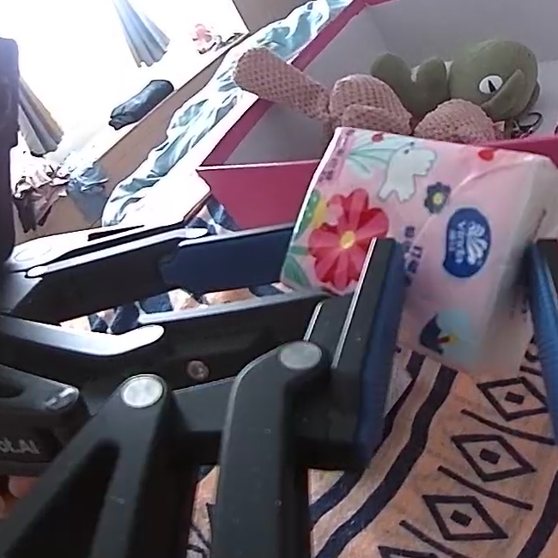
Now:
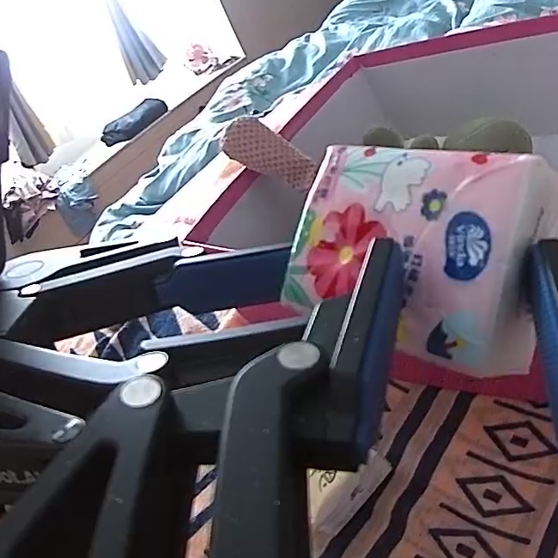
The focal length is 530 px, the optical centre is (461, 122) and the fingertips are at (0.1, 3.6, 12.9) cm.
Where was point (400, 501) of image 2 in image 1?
[420, 413]
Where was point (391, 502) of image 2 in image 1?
[411, 415]
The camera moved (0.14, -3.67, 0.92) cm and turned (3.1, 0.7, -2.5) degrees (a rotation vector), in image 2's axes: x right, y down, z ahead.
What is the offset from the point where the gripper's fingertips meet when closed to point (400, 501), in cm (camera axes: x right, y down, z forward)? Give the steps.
Same point in image 1: (420, 413)
Lens distortion: too large to triangulate
Depth by eye ≈ 21.2 cm
Right of the camera ≈ -3.0 cm
Down from the camera ≈ 18.9 cm
From the fingertips = (right, down, depth) − fingertips = (-3.0, 18.9, 21.2) − (0.1, 3.6, 12.9) = (-3.1, 15.3, 8.3) cm
Between the fingers? no
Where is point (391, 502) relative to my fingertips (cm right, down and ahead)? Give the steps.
Same point in image 1: (411, 415)
Lens distortion: too large to triangulate
Depth by eye ≈ 21.3 cm
Right of the camera ≈ -3.5 cm
Down from the camera ≈ 19.0 cm
From the fingertips = (right, down, depth) − fingertips = (-3.5, 19.0, 21.3) − (0.1, 3.6, 12.9) = (-3.6, 15.4, 8.4) cm
Between the fingers? no
